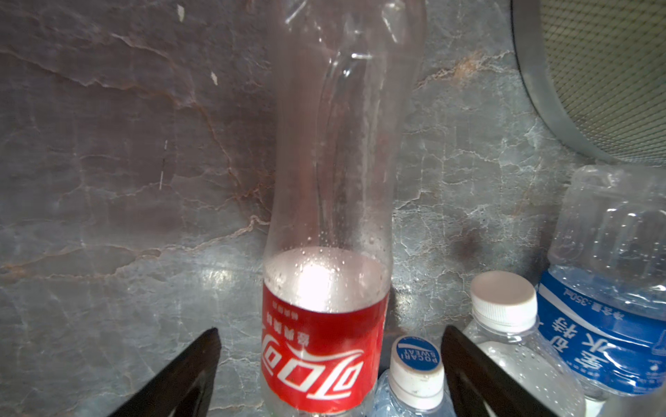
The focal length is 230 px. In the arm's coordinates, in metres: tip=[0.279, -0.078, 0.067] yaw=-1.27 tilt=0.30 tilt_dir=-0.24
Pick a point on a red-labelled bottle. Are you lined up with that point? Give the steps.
Red-labelled bottle: pixel (324, 216)
Going straight down, the gripper lands at: (328, 342)
Gap right in the picture ~ 0.007 m
Gap up in the picture ~ 0.033 m
Picture right, in the arm's axes = (cos(yaw), sin(yaw)) = (cos(-1.27), sin(-1.27)) = (0.296, -0.955)
Picture up, in the arm's axes = (-sin(yaw), cos(yaw)) = (0.955, 0.296)
Move = gap right * picture right + gap up * picture up = 0.007 * (0.296, -0.955) + 0.033 * (0.955, 0.296) = (0.034, 0.003) m
Target = tip + move = (0.279, -0.078) + (0.034, 0.003) = (0.313, -0.075) m
Distance to move = sqrt(0.034**2 + 0.003**2) = 0.034 m
Lined up (within 0.02 m)? 0.034 >= 0.02, so no
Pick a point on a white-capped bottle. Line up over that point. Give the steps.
White-capped bottle: pixel (416, 372)
Going straight down, the gripper lands at: (328, 342)
Gap right in the picture ~ 0.052 m
Gap up in the picture ~ -0.039 m
Picture right, in the arm's axes = (cos(yaw), sin(yaw)) = (cos(-1.27), sin(-1.27)) = (0.296, -0.955)
Picture up, in the arm's axes = (-sin(yaw), cos(yaw)) = (0.955, 0.296)
Move = gap right * picture right + gap up * picture up = 0.052 * (0.296, -0.955) + (-0.039) * (0.955, 0.296) = (-0.022, -0.061) m
Target = tip + move = (0.279, -0.078) + (-0.022, -0.061) = (0.257, -0.139) m
Distance to move = sqrt((-0.022)**2 + (-0.061)**2) = 0.065 m
Lined up before moving (within 0.02 m)? 0.065 >= 0.02, so no
